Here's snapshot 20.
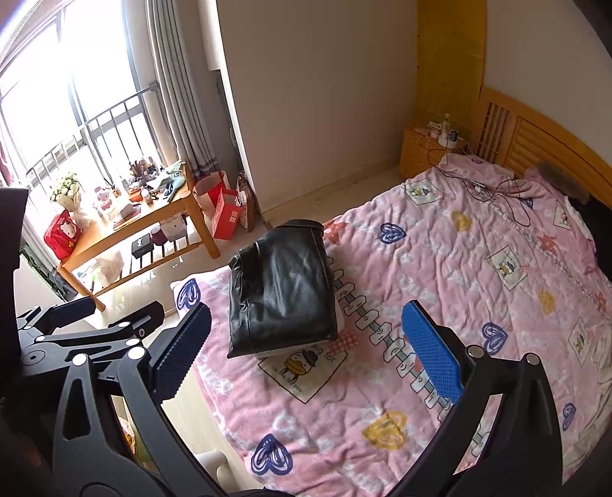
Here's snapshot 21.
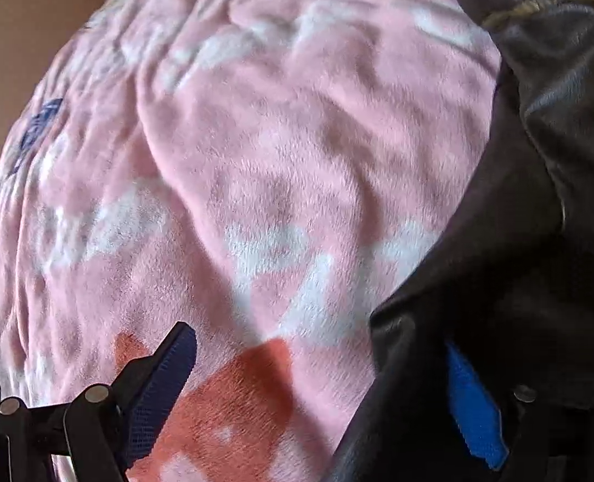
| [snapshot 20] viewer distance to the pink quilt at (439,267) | 29.2 in. |
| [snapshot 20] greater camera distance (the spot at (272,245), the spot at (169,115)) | The spot at (169,115). |
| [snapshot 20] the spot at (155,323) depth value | 5.2 in. |
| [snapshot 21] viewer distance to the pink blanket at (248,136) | 7.1 in. |
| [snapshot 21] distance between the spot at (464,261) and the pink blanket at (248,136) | 5.2 in. |
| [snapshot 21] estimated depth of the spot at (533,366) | 3.7 in. |
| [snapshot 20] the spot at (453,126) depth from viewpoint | 58.8 in. |
